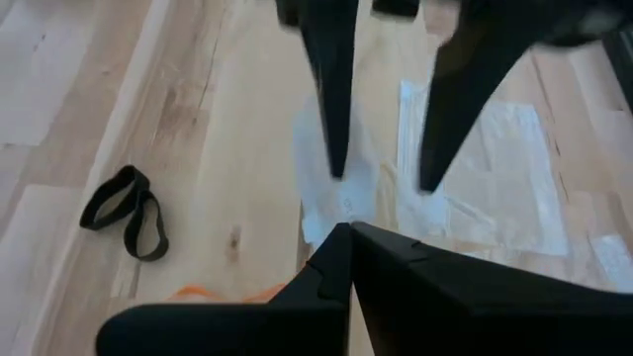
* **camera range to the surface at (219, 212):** 26.1cm
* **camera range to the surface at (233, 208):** 26.4cm
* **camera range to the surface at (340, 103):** 12.1cm
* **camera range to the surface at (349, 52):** 11.6cm
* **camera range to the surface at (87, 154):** 26.9cm
